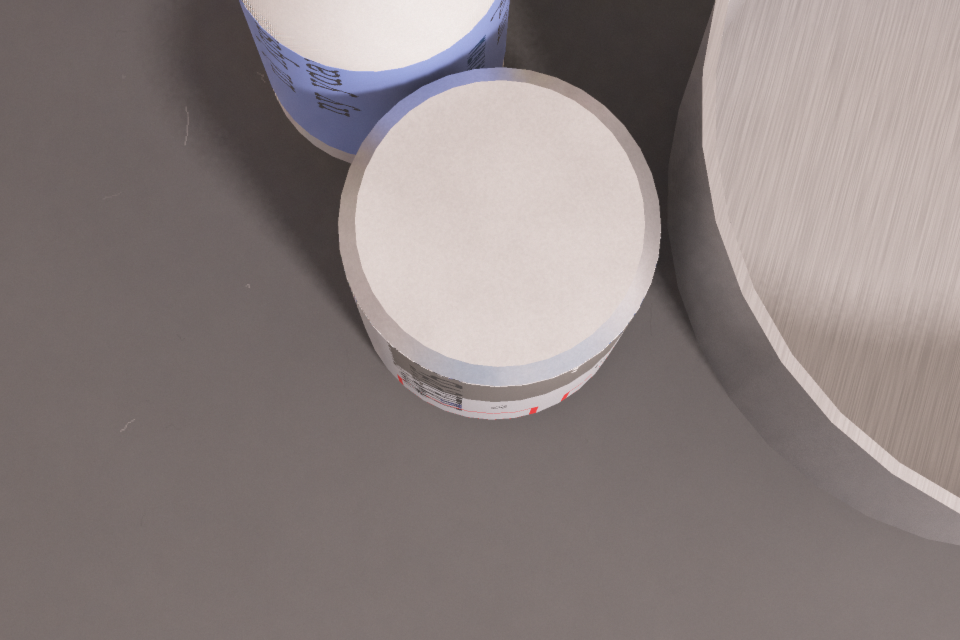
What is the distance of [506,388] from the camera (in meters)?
0.50

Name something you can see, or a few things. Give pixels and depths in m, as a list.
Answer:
- can (498,239): 0.492 m

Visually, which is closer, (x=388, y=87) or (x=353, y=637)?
(x=388, y=87)

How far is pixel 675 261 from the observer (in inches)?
23.49

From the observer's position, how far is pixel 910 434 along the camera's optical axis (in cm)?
59.3

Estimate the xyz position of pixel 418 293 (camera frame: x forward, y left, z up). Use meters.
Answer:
(0.490, 0.014, 0.006)

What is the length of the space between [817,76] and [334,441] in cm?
16.9

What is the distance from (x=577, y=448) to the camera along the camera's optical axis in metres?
0.60

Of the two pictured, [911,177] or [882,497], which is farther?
[911,177]

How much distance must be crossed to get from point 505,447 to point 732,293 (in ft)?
0.38

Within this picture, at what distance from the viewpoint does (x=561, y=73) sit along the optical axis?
0.61 metres

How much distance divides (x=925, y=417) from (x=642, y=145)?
108mm

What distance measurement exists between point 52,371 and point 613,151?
188 millimetres

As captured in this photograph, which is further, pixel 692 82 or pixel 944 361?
pixel 944 361

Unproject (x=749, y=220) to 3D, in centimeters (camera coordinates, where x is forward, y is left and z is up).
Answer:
(60.0, -7.5, 2.8)

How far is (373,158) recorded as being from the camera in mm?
494

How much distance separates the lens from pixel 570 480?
595 millimetres

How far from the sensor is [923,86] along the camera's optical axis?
605 millimetres
